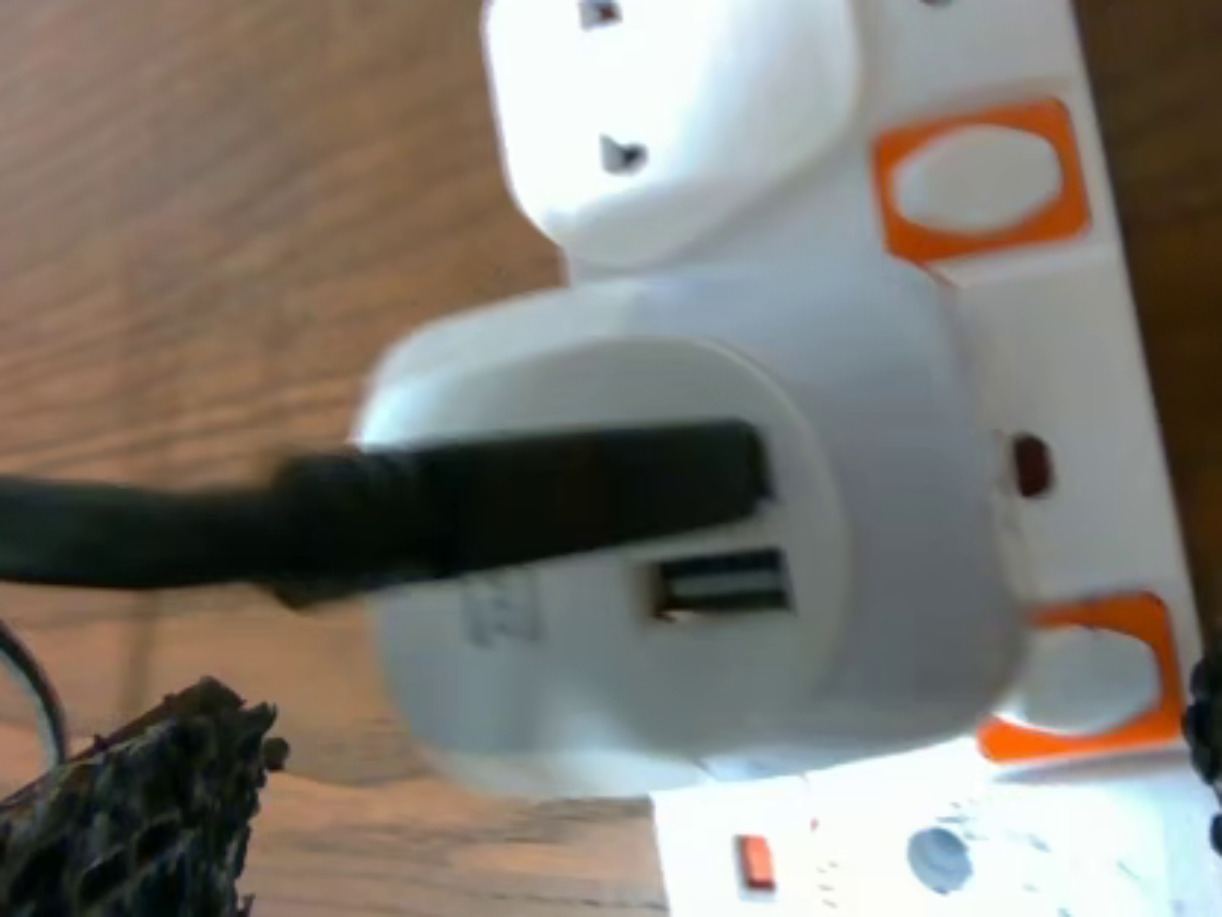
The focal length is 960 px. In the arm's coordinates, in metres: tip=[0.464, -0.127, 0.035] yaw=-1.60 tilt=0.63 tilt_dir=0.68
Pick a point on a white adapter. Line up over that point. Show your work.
White adapter: at (774, 645)
Spot straight below the gripper: (682, 739)
Offset right in the picture ≈ 0.015 m
Offset up in the picture ≈ 0.012 m
Picture right, in the arm's axes = (cos(yaw), sin(yaw)) = (cos(-1.60), sin(-1.60)) = (-0.029, -1.000)
Picture up, in the arm's axes = (-sin(yaw), cos(yaw)) = (1.000, -0.029)
Move = offset right × picture right + offset up × picture up = 0.015 × (-0.029, -1.000) + 0.012 × (1.000, -0.029) = (0.012, -0.015) m
Goal = tip + move = (0.464, -0.127) + (0.012, -0.015) = (0.476, -0.142) m
Length of the move = √(0.012² + (-0.015)²) = 0.019 m
Already lined up (within 0.02 m)? 0.019 < 0.02, so yes
